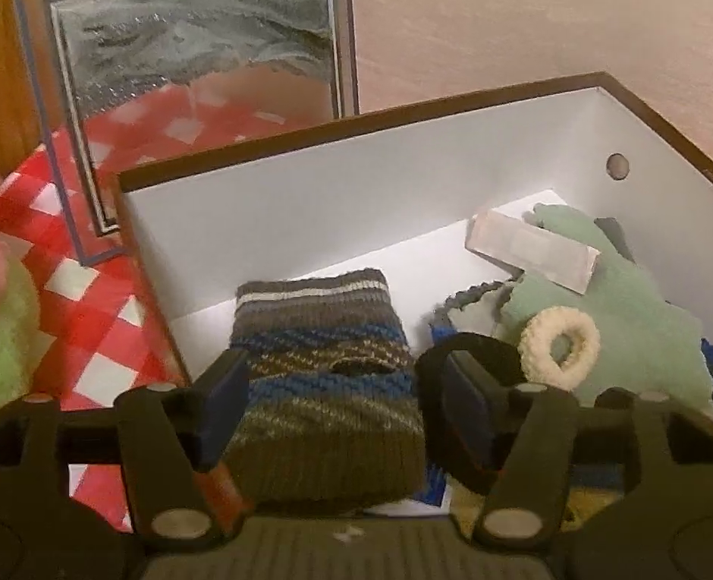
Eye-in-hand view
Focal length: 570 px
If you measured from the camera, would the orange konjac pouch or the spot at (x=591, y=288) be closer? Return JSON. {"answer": null}
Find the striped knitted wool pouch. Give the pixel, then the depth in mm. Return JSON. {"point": [324, 379], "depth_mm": 253}
